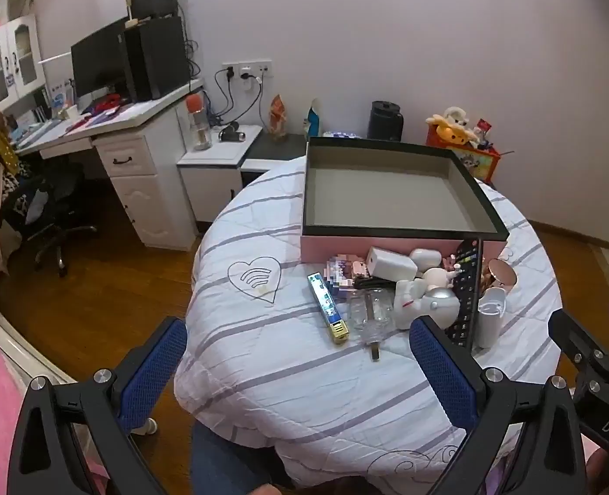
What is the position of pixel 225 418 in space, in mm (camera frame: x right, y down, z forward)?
(-100, 222, 287)

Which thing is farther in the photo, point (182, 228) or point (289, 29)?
point (182, 228)

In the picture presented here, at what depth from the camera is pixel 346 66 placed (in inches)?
39.03

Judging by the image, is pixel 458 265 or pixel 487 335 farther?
pixel 458 265

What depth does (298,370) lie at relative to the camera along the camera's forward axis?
23.5cm

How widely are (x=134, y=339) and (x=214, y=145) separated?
3.095ft

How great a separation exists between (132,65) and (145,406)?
122.3 cm

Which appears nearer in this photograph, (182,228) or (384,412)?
(384,412)

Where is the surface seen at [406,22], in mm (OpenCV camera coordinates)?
(450, -954, 780)

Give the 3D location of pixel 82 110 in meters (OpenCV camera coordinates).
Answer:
(-1.384, -0.852, 1.074)

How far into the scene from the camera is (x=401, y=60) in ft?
3.029

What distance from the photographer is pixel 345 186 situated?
0.431 metres

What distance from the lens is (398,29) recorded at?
0.817 m

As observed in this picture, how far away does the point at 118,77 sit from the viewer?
924 mm

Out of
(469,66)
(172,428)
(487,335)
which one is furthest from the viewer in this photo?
(469,66)

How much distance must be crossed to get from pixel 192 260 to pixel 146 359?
50.27 inches

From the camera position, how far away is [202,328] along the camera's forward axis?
272 millimetres

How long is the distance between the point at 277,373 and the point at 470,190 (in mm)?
395

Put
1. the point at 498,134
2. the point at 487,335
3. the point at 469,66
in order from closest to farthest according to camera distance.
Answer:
1. the point at 487,335
2. the point at 469,66
3. the point at 498,134

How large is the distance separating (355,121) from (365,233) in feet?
3.561

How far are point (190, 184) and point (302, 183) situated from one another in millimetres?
877

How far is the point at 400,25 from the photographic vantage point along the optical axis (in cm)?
79.8

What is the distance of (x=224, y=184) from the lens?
3.617 feet
